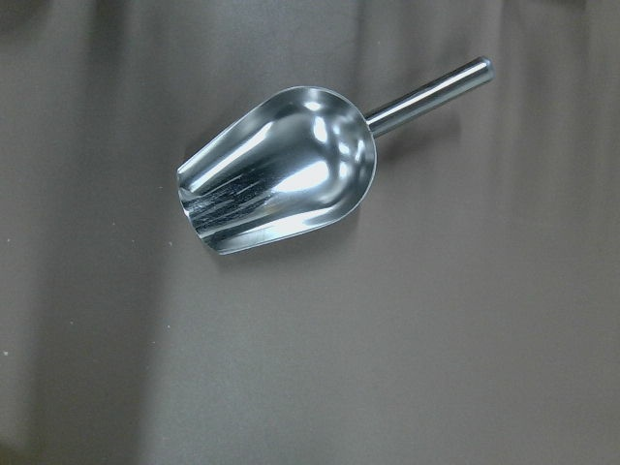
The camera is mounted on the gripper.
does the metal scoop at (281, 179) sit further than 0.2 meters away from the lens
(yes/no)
yes
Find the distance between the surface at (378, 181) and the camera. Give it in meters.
I'd estimate 0.356 meters.
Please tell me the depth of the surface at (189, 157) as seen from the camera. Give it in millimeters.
I'd say 340 millimeters.
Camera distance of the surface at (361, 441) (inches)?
It's 14.2 inches away.
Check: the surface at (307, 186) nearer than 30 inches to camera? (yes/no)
yes
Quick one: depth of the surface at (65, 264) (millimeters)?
That's 331 millimeters.
